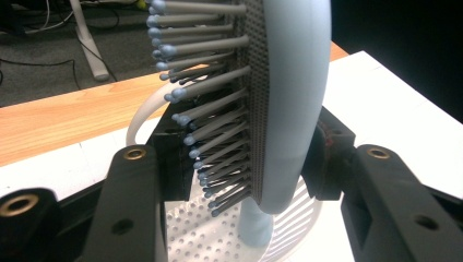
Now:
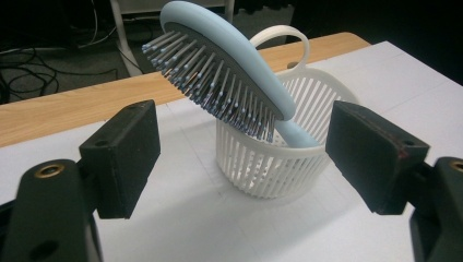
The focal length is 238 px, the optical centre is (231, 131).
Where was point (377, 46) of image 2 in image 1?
[354, 56]
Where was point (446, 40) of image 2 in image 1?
[422, 48]
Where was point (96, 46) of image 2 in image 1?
[51, 31]
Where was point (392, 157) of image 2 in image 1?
on the gripper
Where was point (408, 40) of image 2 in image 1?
[386, 45]
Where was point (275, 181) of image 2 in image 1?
out of view
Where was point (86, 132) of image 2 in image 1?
out of view
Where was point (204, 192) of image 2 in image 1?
out of view
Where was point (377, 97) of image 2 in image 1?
[350, 124]
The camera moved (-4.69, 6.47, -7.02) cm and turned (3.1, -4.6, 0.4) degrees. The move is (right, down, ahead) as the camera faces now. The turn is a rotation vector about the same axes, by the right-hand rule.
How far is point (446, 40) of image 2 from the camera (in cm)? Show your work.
In image 1: (422, 48)
Lens distortion: small
Corrected for the turn = (422, 48) rotated by (-3.1, 4.6, -0.4) degrees = (451, 55)
Parallax in y = 55 - 40 = 15 px
Pixels from centre = 55 - 131 = -76 px
Depth = (focal length * move down - pixels from centre * move ahead) / parallax = (238 * 6.47 - (-76) * (-7.02)) / 15 = (1539.86 - 533.52) / 15 = 1006.34 / 15 = 67.1 cm
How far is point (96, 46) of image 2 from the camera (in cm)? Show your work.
In image 1: (51, 31)
Lens distortion: small
Corrected for the turn = (51, 31) rotated by (-3.1, 4.6, -0.4) degrees = (82, 52)
Parallax in x = 82 - 96 = -14 px
Pixels from centre = 82 - 231 = -149 px
Depth = (focal length * move right - pixels from centre * move ahead) / parallax = (238 * (-4.69) - (-149) * (-7.02)) / (-14) = (-1116.22 - 1045.98) / (-14) = -2162.2 / (-14) = 154.4 cm
